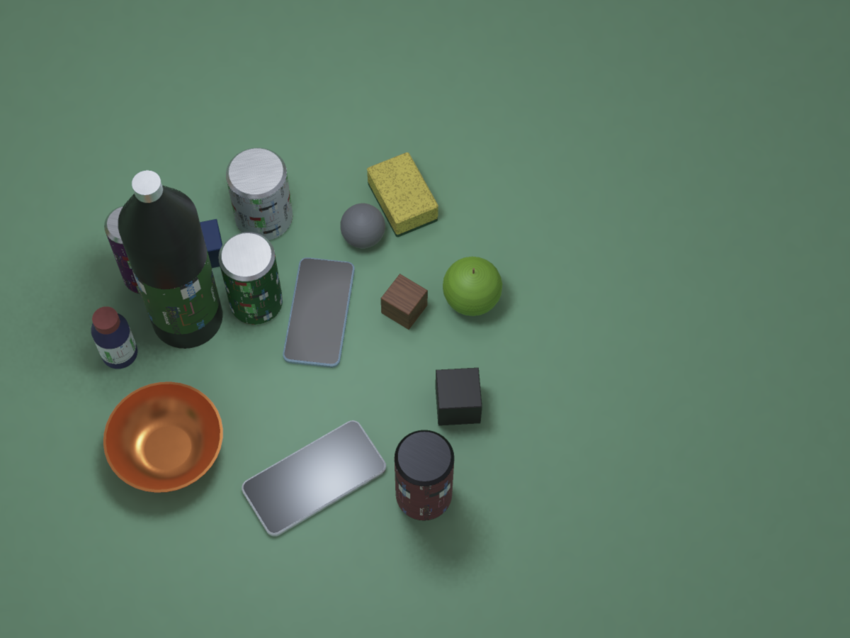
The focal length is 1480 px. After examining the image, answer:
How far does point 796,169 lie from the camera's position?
76.01 inches

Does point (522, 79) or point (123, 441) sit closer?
point (123, 441)

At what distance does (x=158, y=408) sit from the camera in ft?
5.772

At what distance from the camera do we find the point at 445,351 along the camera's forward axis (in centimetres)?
180.9

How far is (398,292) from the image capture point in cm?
179.9

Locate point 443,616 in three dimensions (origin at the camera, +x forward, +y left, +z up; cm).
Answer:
(166.0, -2.0, -33.4)

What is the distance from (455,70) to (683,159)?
13.00 inches

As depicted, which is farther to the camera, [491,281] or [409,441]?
[491,281]

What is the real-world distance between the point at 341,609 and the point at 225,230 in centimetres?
51.8

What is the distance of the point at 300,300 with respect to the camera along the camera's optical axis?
183.1 cm

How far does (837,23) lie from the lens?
2.039 metres

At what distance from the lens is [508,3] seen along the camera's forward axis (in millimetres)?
2051

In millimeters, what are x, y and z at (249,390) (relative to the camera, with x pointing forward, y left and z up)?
(1784, 212, -87)

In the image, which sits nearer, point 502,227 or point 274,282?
point 274,282

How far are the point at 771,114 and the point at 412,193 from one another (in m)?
0.502

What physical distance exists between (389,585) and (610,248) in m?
0.519

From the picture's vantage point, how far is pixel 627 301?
1.842m
